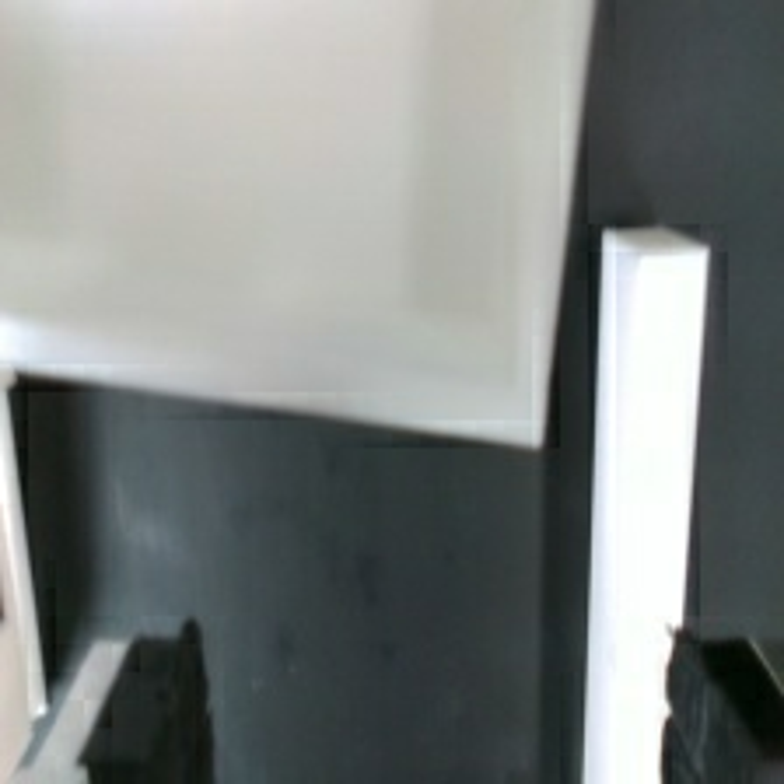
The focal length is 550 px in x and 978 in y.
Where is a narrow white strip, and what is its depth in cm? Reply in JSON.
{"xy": [656, 281], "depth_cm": 17.1}
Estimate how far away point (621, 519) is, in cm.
19.1
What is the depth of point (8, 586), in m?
0.198
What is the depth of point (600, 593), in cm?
20.9
